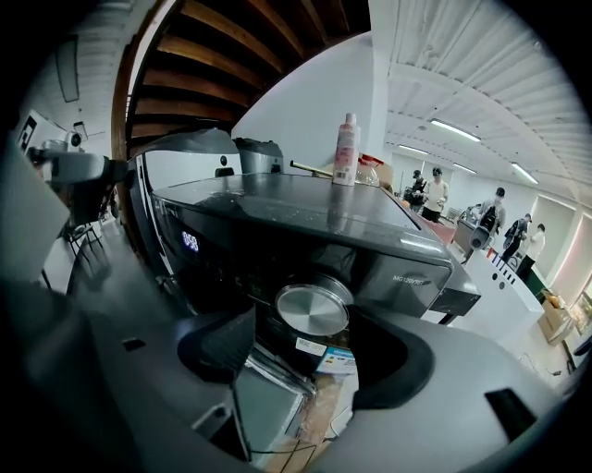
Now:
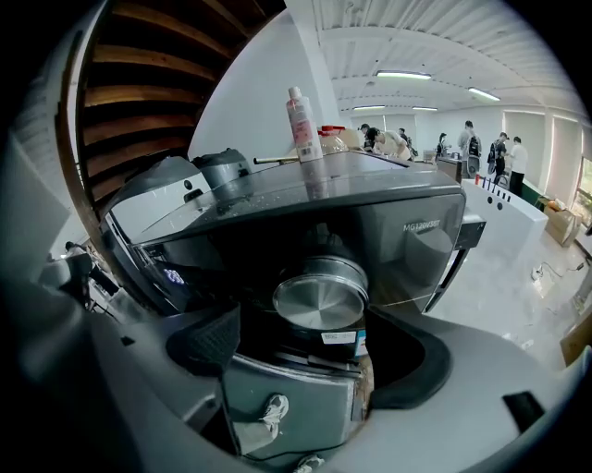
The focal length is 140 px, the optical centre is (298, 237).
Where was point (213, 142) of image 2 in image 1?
[259, 129]
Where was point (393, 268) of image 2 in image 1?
[377, 305]
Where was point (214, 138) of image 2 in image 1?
[262, 125]
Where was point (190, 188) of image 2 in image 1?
[223, 164]
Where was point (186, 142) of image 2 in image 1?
[234, 119]
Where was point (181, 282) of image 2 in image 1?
[195, 248]
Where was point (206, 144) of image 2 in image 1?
[252, 128]
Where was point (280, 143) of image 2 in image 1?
[320, 154]
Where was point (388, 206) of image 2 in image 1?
[387, 258]
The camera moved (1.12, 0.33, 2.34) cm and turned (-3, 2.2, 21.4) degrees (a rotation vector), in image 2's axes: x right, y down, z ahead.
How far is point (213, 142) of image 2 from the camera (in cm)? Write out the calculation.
Match in image 1: (259, 129)
Lens distortion: too large to triangulate
Estimated depth: about 125.8 cm
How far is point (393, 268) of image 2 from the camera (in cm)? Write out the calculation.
Match in image 1: (377, 305)
Lens distortion: too large to triangulate
Estimated depth: about 8.1 cm
